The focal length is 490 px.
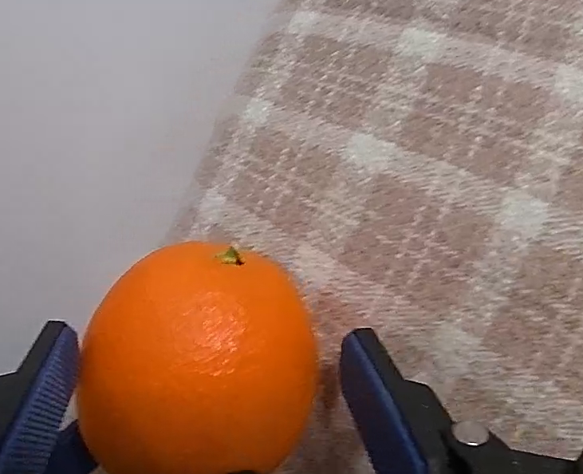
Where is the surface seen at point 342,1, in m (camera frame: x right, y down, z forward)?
(0.017, -0.069, 0.135)

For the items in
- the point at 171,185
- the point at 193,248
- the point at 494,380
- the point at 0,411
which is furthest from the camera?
the point at 171,185

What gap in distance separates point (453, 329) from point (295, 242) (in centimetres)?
4.8

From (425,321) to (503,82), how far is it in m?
0.057

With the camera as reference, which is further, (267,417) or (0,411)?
(267,417)

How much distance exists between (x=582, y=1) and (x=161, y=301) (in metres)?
0.123

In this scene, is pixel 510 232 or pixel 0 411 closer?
pixel 0 411

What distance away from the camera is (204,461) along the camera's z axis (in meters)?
0.101

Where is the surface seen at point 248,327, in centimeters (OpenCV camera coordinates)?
(-0.9, 2.0, 10.5)

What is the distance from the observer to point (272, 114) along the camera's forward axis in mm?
142

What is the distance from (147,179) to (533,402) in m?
0.150

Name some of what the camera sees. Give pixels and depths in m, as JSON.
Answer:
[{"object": "large orange", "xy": [198, 375], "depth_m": 0.100}, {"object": "beige checked cloth", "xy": [561, 104], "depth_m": 0.095}]

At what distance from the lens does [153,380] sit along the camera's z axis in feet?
0.326

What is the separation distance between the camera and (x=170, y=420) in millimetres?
99

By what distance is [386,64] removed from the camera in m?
0.123

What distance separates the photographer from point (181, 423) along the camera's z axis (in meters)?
0.099

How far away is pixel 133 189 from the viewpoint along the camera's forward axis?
0.584 feet

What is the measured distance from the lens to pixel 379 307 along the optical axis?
0.367 ft
